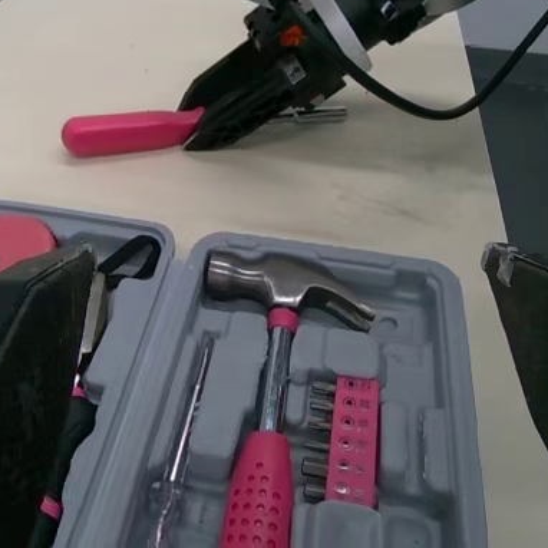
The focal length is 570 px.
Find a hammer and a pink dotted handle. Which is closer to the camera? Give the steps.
Hammer: pixel (287, 284), depth ≈ 24.5 cm
Pink dotted handle: pixel (261, 499), depth ≈ 18.3 cm
Compare the depths: 18.3 < 24.5
Closer to the camera: pink dotted handle
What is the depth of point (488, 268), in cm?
10.4
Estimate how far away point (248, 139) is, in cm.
34.7
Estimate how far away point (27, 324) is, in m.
0.07
